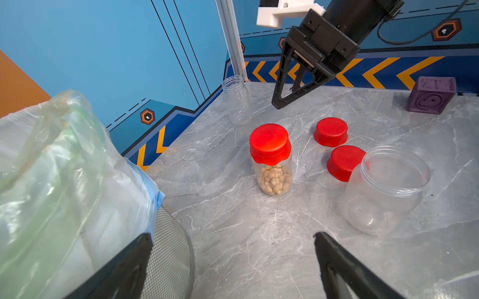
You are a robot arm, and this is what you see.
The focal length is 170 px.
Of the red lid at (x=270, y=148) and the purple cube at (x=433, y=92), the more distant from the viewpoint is the purple cube.
